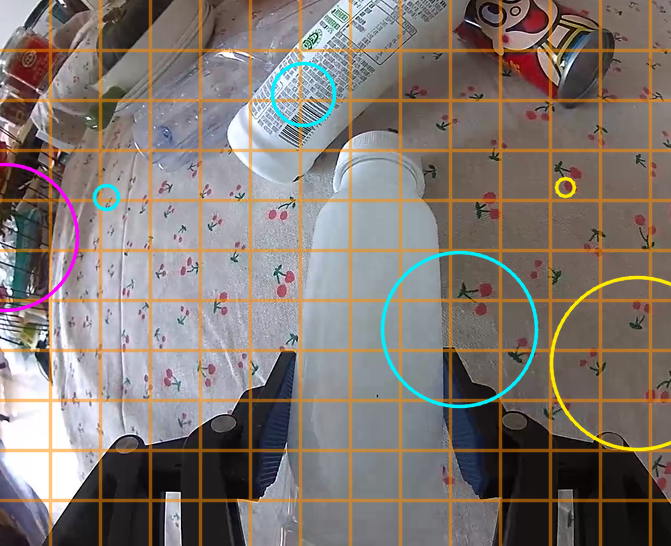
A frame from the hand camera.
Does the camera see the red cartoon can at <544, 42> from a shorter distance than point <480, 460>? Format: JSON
{"answer": false}

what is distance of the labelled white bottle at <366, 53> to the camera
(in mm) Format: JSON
{"answer_mm": 122}

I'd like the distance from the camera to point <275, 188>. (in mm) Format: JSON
{"answer_mm": 195}

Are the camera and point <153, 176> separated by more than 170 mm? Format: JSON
{"answer": true}

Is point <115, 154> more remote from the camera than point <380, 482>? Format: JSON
{"answer": true}

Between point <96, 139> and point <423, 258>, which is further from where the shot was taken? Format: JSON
{"answer": "point <96, 139>"}

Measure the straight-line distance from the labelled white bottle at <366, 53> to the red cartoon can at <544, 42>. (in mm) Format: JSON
{"answer_mm": 81}

